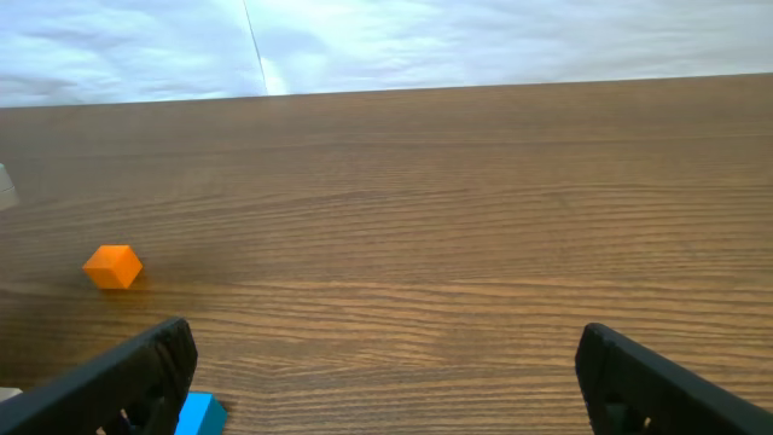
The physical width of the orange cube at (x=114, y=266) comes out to 4 centimetres.
